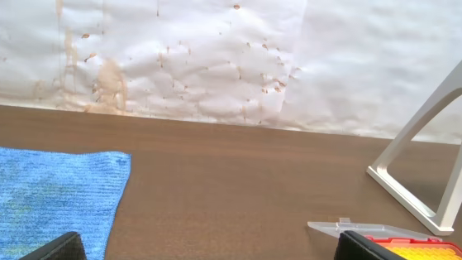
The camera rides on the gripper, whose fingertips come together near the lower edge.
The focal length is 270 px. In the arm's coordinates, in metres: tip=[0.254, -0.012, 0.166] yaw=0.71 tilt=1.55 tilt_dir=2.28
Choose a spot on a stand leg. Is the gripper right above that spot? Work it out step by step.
Stand leg: at (459, 175)
Spot straight below the gripper: below the picture
Offset right in the picture ≈ 0.355 m
Offset up in the picture ≈ 0.264 m
Picture right, in the arm's axes = (cos(yaw), sin(yaw)) = (cos(0.71), sin(0.71)) = (0.758, 0.652)
Picture up, in the arm's axes = (-sin(yaw), cos(yaw)) = (-0.652, 0.758)
Move = offset right × picture right + offset up × picture up = 0.355 × (0.758, 0.652) + 0.264 × (-0.652, 0.758) = (0.097, 0.432) m
Goal = tip + move = (0.254, -0.012) + (0.097, 0.432) = (0.351, 0.420) m
Distance to move = √(0.097² + 0.432²) = 0.443 m
Lined up (within 0.02 m)? 0.443 ≥ 0.02, so no
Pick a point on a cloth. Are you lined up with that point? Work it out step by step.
Cloth: at (19, 199)
Spot straight below the gripper: below the picture
Offset right in the picture ≈ -0.222 m
Offset up in the picture ≈ 0.185 m
Picture right, in the arm's axes = (cos(yaw), sin(yaw)) = (cos(0.71), sin(0.71)) = (0.758, 0.652)
Picture up, in the arm's axes = (-sin(yaw), cos(yaw)) = (-0.652, 0.758)
Move = offset right × picture right + offset up × picture up = -0.222 × (0.758, 0.652) + 0.185 × (-0.652, 0.758) = (-0.289, -0.005) m
Goal = tip + move = (0.254, -0.012) + (-0.289, -0.005) = (-0.035, -0.017) m
Distance to move = √((-0.289)² + (-0.005)²) = 0.289 m
Lined up (within 0.02 m)? 0.289 ≥ 0.02, so no
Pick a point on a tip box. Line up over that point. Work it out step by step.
Tip box: at (416, 253)
Spot straight below the gripper: below the picture
Offset right in the picture ≈ 0.226 m
Offset up in the picture ≈ 0.134 m
Picture right, in the arm's axes = (cos(yaw), sin(yaw)) = (cos(0.71), sin(0.71)) = (0.758, 0.652)
Picture up, in the arm's axes = (-sin(yaw), cos(yaw)) = (-0.652, 0.758)
Move = offset right × picture right + offset up × picture up = 0.226 × (0.758, 0.652) + 0.134 × (-0.652, 0.758) = (0.084, 0.249) m
Goal = tip + move = (0.254, -0.012) + (0.084, 0.249) = (0.338, 0.237) m
Distance to move = √(0.084² + 0.249²) = 0.263 m
Lined up before moving (within 0.02 m)? 0.263 ≥ 0.02, so no
